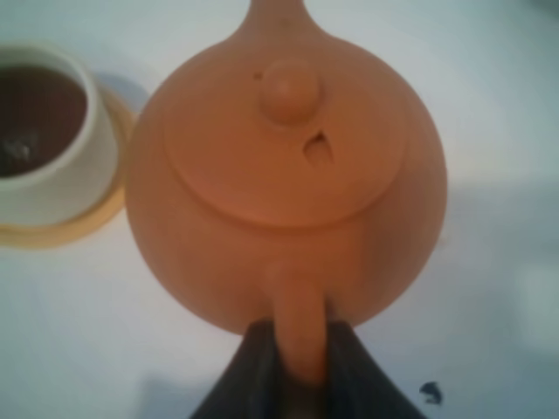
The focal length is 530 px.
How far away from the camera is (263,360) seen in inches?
3.50

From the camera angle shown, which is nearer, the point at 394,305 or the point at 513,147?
the point at 394,305

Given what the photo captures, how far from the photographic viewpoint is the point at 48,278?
0.20 meters

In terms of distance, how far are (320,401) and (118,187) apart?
13.7 cm

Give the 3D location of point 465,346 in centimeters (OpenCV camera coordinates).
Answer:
(7.0, 5.2, 20.6)

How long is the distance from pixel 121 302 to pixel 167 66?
0.341 ft

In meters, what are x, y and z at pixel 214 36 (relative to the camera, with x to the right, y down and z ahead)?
(-0.031, -0.079, 0.242)

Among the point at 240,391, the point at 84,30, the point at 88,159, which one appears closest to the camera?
the point at 240,391

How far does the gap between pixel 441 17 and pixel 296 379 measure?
0.22m

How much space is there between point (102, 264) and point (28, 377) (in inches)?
1.76

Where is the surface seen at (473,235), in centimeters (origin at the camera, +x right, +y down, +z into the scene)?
(7.9, 1.0, 22.2)

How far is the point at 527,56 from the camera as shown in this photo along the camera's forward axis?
0.26 meters

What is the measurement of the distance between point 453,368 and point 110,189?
0.478ft

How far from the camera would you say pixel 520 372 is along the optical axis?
0.672ft

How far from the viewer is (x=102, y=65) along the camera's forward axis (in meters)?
0.23

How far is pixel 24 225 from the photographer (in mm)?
194

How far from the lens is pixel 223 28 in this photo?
244mm

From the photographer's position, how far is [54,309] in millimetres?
193

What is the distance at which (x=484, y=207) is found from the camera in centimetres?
22.7

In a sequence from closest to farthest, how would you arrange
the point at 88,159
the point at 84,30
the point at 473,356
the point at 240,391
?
the point at 240,391 < the point at 88,159 < the point at 473,356 < the point at 84,30

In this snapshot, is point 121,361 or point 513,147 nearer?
point 121,361

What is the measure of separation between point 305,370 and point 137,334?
112 millimetres

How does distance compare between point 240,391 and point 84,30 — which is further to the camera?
point 84,30
